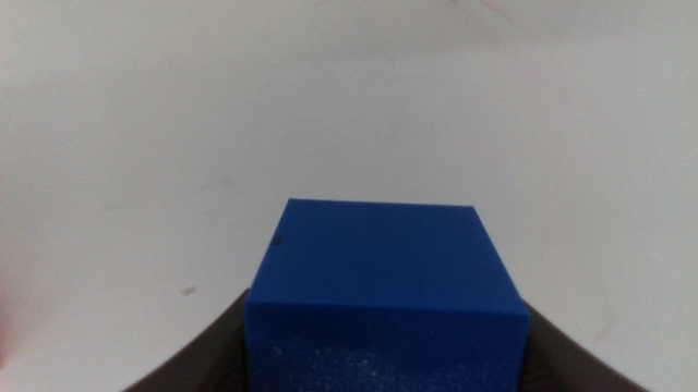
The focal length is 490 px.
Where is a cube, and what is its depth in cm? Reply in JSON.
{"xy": [384, 293], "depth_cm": 9.8}
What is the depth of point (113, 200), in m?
0.238
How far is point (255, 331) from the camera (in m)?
0.095
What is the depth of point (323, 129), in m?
0.230
